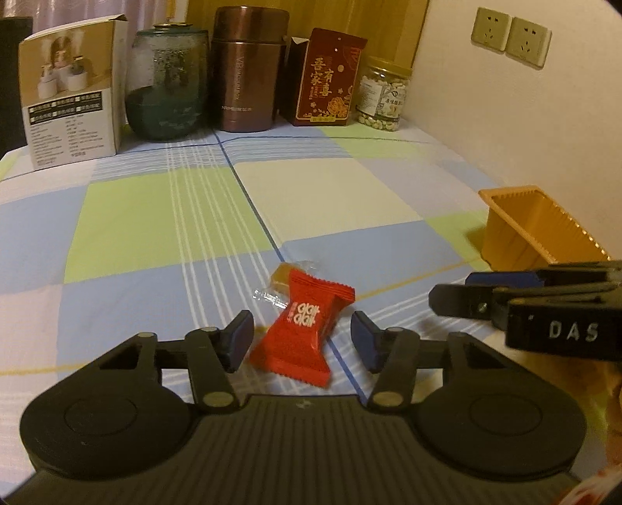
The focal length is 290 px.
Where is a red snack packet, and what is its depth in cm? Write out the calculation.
Location: (301, 330)
Edge pixels: (287, 377), (319, 279)
Apparent size = sqrt((319 - 287)^2 + (377 - 279)^2) = 103 px
Actual size ≈ 6.0 cm
Depth = focal length * actual size / apparent size = 290 * 6.0 / 103 = 16.9 cm
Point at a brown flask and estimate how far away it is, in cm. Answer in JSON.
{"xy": [249, 70], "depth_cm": 35.1}
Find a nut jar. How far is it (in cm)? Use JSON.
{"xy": [383, 99], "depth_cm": 48.3}
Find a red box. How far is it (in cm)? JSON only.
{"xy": [328, 78], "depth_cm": 41.3}
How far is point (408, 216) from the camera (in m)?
0.305
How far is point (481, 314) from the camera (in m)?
0.126
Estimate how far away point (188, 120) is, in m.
0.351
